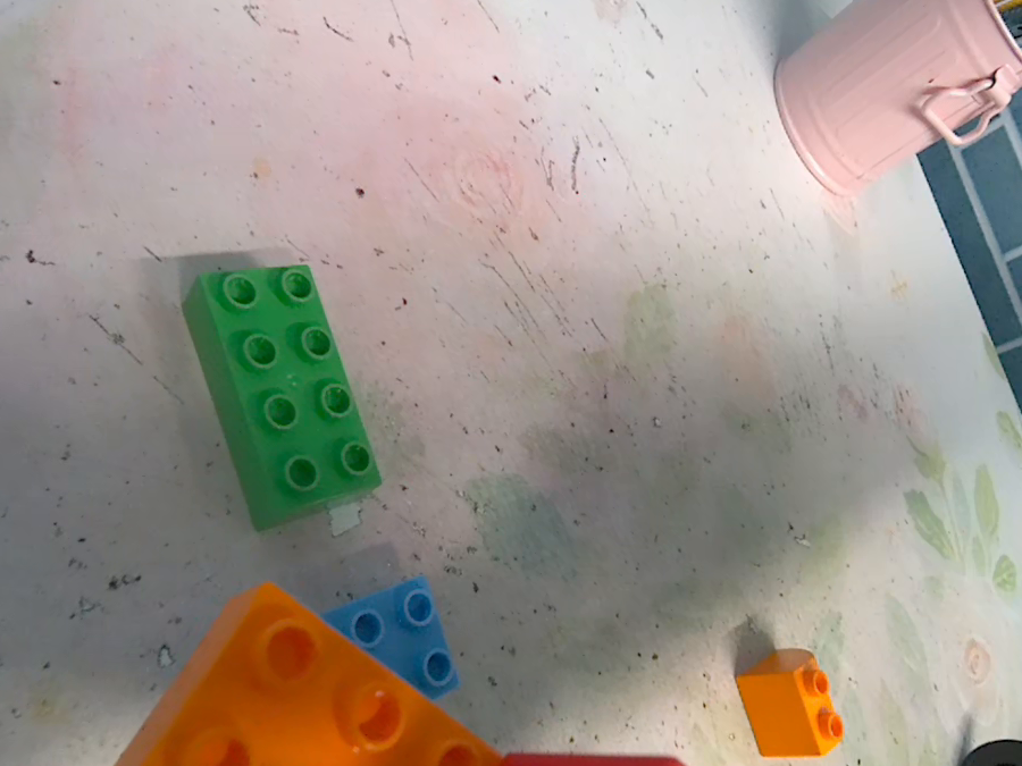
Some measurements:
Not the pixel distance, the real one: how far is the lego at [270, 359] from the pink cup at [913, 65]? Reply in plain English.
The distance of the lego at [270, 359] from the pink cup at [913, 65] is about 37.7 centimetres.
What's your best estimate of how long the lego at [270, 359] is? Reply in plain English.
Measured along its longest side, the lego at [270, 359] is about 6.3 centimetres.
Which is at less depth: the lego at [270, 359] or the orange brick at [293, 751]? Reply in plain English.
Of the orange brick at [293, 751] and the lego at [270, 359], the one nearer the lens is the orange brick.
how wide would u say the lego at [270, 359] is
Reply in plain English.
The lego at [270, 359] has a width of 3.5 centimetres.
